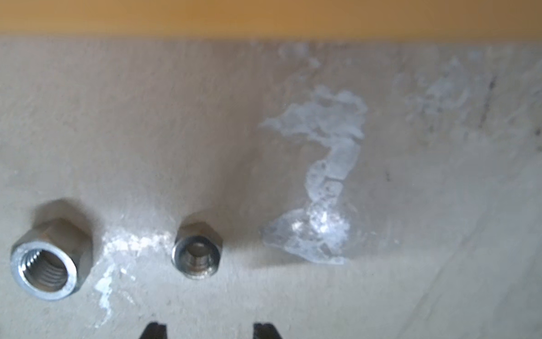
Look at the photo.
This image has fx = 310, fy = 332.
Find which of the spot at pixel (199, 77) and the spot at pixel (449, 217) lies farther from the camera.
(a) the spot at pixel (449, 217)
(b) the spot at pixel (199, 77)
Answer:
(a) the spot at pixel (449, 217)
Please report the distance between the lens and the spot at pixel (492, 321).
(a) 141 millimetres
(b) 78 millimetres
(c) 256 millimetres
(d) 464 millimetres
Answer:
(a) 141 millimetres
I'd like the distance from the camera to the spot at pixel (361, 150).
(a) 111 millimetres
(b) 61 millimetres
(c) 33 millimetres
(d) 202 millimetres
Answer:
(a) 111 millimetres
What's the depth of the spot at pixel (379, 99) in this frame?
(a) 63 millimetres
(b) 106 millimetres
Answer:
(b) 106 millimetres
What depth would a depth sensor at the camera report for the spot at pixel (46, 60)?
(a) 87 millimetres
(b) 46 millimetres
Answer:
(a) 87 millimetres
What's the distance to the spot at pixel (353, 171) from the camera position?
(a) 59 millimetres
(b) 113 millimetres
(c) 31 millimetres
Answer:
(b) 113 millimetres
